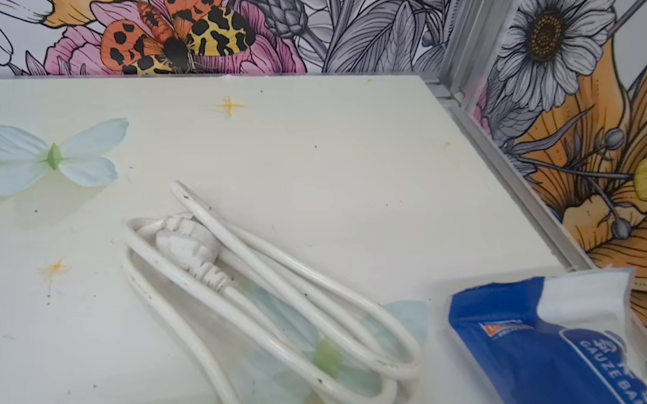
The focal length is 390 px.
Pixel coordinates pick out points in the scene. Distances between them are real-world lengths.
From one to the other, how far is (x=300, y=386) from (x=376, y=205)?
142 millimetres

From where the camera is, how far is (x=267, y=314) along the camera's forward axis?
0.200m

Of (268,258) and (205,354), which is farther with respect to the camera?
(268,258)

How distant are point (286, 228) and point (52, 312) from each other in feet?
0.471

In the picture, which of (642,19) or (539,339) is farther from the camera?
(642,19)

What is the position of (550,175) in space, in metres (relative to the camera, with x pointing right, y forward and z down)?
(0.208, 0.394, -0.021)

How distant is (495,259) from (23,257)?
29.5cm

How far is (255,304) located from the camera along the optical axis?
0.203 meters

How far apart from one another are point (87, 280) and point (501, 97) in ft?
1.428

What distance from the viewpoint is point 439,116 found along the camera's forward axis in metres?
0.393

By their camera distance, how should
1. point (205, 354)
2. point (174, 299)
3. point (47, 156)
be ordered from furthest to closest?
point (47, 156), point (174, 299), point (205, 354)

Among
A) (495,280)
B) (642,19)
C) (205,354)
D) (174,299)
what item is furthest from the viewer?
(642,19)

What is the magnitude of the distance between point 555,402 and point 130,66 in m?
0.442

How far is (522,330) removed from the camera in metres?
0.200

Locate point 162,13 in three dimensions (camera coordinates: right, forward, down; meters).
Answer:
(-0.160, 0.388, -0.171)

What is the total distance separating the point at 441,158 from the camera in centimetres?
34.3

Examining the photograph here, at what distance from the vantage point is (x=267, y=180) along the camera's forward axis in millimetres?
294

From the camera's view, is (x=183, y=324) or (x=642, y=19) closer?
(x=183, y=324)

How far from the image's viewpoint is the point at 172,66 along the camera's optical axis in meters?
0.423

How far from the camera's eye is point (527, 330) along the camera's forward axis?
0.201 m

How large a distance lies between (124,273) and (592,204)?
365mm

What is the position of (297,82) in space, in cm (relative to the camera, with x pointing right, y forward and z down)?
(-2.9, 40.8, -11.0)

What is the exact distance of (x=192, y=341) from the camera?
0.585ft
